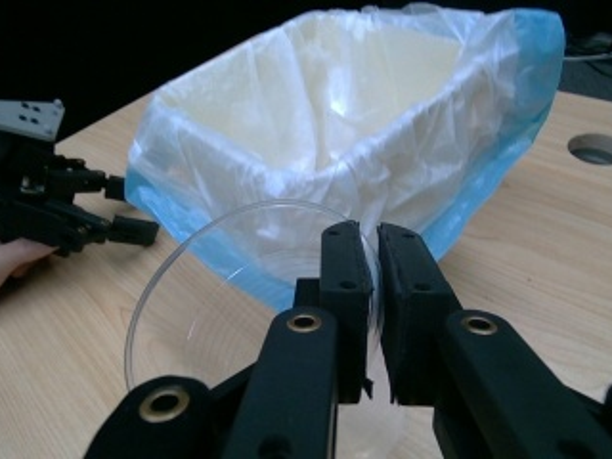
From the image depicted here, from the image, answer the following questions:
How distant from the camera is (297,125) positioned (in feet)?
1.051

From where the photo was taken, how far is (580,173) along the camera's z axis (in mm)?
348

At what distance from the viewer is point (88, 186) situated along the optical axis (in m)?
0.398

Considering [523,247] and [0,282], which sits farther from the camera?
[0,282]

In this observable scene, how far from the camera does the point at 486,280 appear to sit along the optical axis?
29.3 cm

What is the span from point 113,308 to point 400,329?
317 mm

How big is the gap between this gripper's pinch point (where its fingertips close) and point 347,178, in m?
0.073

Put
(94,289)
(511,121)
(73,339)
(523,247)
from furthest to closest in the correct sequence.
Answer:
(94,289)
(73,339)
(523,247)
(511,121)

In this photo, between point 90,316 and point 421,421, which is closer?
point 421,421

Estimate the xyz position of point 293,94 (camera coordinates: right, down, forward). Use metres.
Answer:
(-0.009, -0.102, 0.317)

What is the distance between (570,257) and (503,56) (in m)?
0.165

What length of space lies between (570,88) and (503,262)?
1.682 metres

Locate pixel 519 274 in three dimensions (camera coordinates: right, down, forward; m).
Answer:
(0.154, 0.032, 0.291)

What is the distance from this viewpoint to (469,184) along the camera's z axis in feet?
0.816

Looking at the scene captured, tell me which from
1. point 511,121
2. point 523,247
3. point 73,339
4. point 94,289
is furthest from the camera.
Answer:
point 94,289

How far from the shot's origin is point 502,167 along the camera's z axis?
24.6 centimetres

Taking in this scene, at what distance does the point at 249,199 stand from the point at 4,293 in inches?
12.22

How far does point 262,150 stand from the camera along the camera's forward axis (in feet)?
1.013

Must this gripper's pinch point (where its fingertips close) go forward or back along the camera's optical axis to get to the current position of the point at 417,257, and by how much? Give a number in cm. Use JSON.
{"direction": "back", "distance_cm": 2.2}

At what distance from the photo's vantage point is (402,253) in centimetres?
9.2

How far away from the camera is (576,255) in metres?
0.292

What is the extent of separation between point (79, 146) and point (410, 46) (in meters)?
0.447

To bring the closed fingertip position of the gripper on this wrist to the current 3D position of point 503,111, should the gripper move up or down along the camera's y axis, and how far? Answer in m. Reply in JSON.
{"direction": "up", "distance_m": 0.074}

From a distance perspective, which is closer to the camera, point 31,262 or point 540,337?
point 540,337

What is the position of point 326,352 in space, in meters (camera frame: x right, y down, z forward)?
(0.003, 0.019, 0.064)

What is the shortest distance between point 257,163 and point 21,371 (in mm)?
261

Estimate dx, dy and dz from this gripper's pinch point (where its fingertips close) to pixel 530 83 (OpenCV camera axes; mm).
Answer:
(107, -86, 106)
